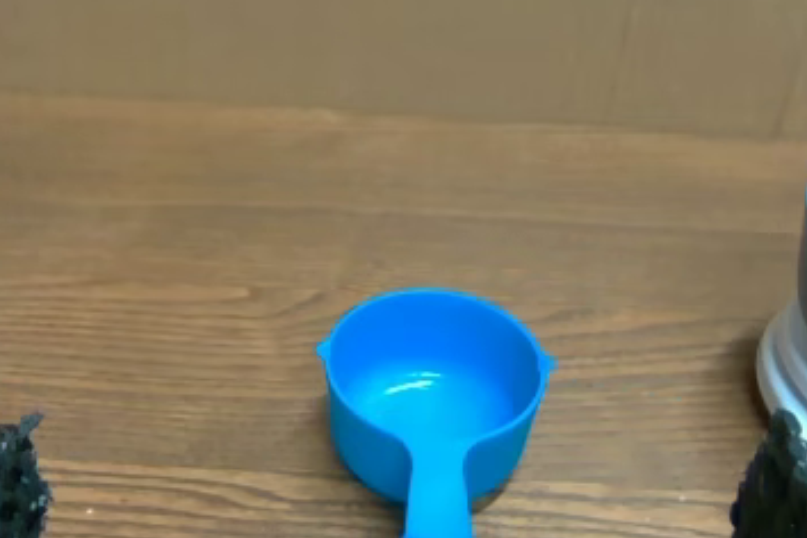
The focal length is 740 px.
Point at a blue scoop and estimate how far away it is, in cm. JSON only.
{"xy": [436, 365], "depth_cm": 33.4}
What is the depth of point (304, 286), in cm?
40.4
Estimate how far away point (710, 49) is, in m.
0.584
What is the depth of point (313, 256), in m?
0.428
